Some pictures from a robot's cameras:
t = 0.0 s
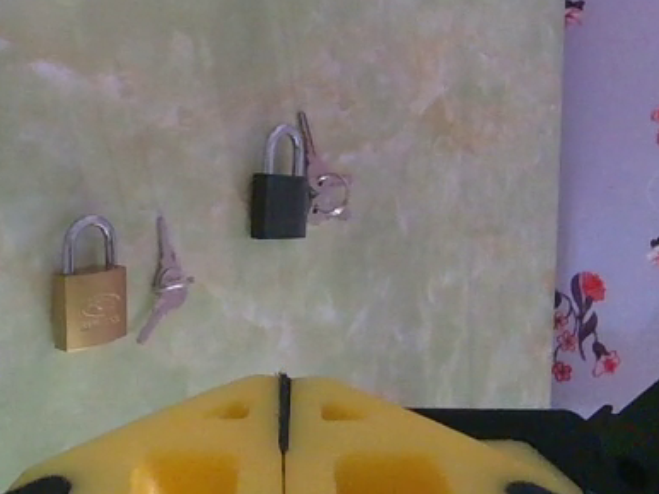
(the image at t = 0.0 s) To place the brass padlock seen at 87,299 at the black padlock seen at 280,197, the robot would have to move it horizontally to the right in the image.
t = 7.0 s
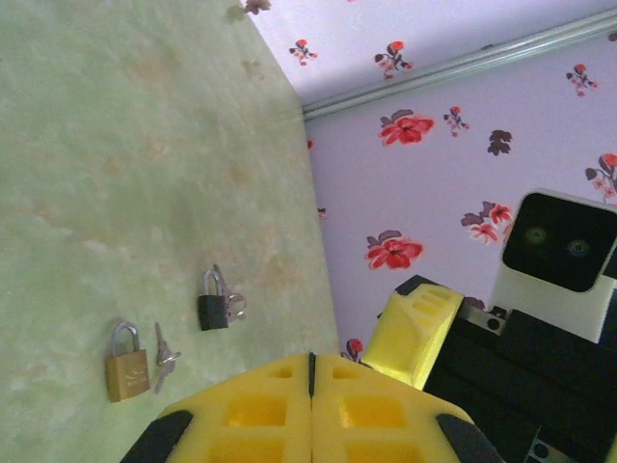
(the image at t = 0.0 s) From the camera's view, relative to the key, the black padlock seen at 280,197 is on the right.
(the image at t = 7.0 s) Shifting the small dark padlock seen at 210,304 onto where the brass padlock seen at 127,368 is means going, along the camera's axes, 0.9 in to the left, 0.7 in down and 3.7 in back.
